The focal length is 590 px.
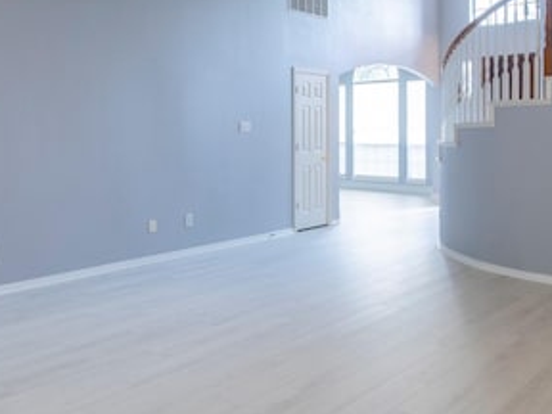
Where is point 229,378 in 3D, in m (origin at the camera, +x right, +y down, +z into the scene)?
(-0.24, 0.90, 3.28)

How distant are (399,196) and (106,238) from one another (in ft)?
22.7

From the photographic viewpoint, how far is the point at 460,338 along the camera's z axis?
12.2 ft

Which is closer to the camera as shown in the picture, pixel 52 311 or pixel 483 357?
pixel 483 357

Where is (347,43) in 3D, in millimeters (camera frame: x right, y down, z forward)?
(1041, -2364, 8271)

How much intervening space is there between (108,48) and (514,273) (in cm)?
418

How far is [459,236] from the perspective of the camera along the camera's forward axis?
5.85 m

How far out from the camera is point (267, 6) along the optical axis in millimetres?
6966

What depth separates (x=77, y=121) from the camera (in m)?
5.29

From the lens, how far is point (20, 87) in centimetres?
490

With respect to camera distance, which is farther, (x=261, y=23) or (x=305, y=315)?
(x=261, y=23)

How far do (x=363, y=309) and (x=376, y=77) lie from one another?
28.5ft

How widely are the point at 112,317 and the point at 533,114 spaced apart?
3.75m

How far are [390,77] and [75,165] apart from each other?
8.18m

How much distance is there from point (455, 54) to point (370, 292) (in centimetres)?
270

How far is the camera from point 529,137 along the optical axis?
4.95 meters

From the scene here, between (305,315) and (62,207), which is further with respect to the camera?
(62,207)

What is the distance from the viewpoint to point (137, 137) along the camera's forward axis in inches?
227

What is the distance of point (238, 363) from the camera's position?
3.48 meters

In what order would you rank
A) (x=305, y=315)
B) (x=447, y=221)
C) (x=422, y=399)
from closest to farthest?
(x=422, y=399), (x=305, y=315), (x=447, y=221)

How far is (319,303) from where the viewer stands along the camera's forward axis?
4570 millimetres

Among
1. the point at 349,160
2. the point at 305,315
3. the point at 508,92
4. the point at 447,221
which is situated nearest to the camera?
the point at 305,315

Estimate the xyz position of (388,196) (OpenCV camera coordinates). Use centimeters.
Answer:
(217, -23, 1127)
